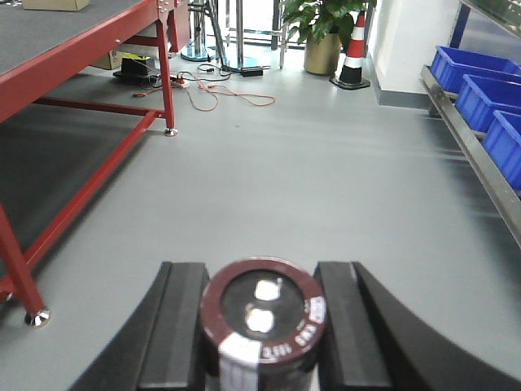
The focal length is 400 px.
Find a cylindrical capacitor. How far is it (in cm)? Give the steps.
Pixel: (263, 309)
Opposite edges: (202, 323), (324, 323)
Span in the image = 324 − 202 = 122 px
Real span ≈ 2.8 cm
Distance = focal length × real span ÷ span in the image = 400 × 2.8 ÷ 122 = 9.2 cm
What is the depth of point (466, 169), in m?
2.141
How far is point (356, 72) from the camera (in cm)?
288.2
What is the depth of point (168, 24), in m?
2.187
